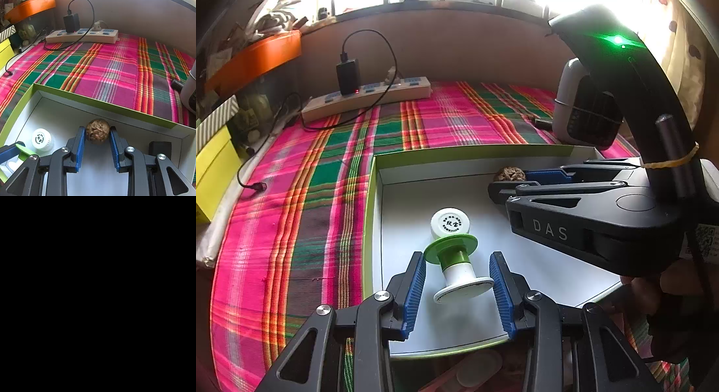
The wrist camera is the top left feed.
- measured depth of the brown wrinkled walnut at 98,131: 0.11 m
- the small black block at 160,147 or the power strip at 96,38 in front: the small black block
